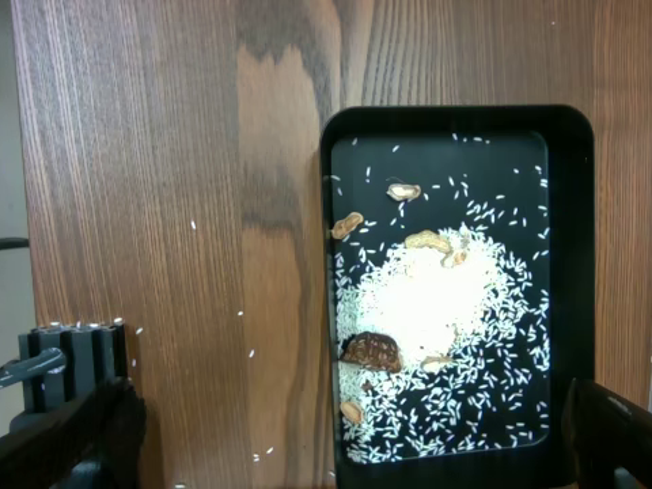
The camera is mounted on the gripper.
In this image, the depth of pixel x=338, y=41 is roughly 12.5 inches.
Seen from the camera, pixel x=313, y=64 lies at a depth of 12.5 inches.
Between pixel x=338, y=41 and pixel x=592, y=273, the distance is 9.6 inches.
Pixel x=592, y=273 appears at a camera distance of 11.6 inches.
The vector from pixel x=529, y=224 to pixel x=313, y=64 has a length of 7.9 inches.
